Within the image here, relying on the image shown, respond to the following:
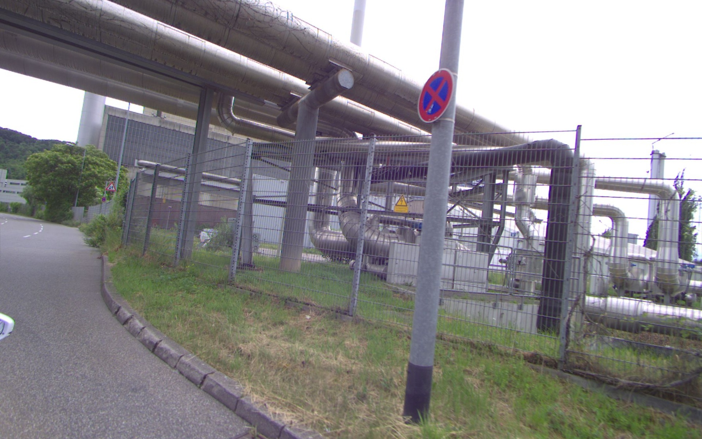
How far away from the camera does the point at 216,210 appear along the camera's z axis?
690 centimetres

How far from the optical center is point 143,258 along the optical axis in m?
8.59

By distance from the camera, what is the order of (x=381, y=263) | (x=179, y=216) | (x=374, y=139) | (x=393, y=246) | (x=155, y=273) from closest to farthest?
(x=374, y=139), (x=155, y=273), (x=179, y=216), (x=393, y=246), (x=381, y=263)

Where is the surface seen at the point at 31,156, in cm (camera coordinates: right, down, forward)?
(-5113, -1110, 5746)

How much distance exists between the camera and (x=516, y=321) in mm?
8393

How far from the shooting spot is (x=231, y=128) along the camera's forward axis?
34.0 feet

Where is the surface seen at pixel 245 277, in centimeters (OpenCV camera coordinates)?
(-195, 84, 653)

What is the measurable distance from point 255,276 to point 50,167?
65478mm

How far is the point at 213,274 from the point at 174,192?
2868 millimetres

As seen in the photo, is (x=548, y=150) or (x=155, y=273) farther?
(x=155, y=273)

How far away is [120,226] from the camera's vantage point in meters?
15.0

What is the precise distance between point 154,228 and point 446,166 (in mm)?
8889

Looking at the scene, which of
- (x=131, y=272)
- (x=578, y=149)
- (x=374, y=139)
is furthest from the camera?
(x=131, y=272)

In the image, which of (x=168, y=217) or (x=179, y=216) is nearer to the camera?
(x=179, y=216)

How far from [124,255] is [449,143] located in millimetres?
10690

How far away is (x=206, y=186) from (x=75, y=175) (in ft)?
250

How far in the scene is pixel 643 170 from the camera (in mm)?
3661

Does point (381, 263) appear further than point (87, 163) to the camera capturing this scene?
No

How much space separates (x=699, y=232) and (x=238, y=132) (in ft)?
33.2

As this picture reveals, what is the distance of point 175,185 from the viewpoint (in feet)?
28.0

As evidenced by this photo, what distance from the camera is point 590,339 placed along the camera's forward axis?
13226 millimetres

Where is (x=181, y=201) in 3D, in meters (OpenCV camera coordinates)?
(-3.85, -0.61, 8.10)

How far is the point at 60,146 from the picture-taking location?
55.4 meters
